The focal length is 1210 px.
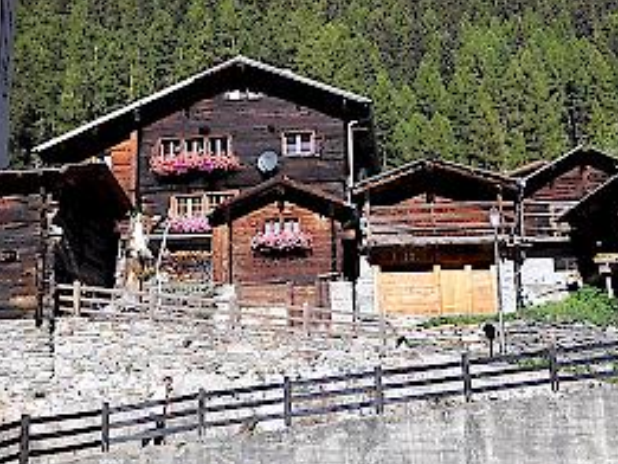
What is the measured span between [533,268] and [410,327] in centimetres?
1016

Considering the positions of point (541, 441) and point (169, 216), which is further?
point (169, 216)

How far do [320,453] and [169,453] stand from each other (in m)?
2.58

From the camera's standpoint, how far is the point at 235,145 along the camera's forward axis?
40.5 m

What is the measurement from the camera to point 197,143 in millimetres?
40559

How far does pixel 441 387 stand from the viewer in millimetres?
25538

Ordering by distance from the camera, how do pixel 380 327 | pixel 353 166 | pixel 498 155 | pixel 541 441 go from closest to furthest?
pixel 541 441
pixel 380 327
pixel 353 166
pixel 498 155

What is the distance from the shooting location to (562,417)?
68.0 feet

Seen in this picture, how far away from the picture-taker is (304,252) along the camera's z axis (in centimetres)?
3598

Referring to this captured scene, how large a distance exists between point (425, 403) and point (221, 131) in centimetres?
2037

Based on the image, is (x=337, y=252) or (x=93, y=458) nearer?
(x=93, y=458)

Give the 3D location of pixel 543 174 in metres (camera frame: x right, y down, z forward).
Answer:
(8.34, -2.09, 43.95)

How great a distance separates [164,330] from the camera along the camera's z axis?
27.7 metres

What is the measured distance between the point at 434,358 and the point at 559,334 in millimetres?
4132

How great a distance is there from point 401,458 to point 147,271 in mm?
18327

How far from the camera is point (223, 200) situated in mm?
39393

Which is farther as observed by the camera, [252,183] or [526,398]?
[252,183]

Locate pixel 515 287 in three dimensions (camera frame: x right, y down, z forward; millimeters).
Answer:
(6224, 1672, 37443)

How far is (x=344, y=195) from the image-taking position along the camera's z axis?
129 ft

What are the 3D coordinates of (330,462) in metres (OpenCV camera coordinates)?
(0.34, 3.86, 20.57)

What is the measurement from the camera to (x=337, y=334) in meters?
28.2

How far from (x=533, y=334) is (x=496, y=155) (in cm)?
5104

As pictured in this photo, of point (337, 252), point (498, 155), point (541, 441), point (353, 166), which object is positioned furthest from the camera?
point (498, 155)
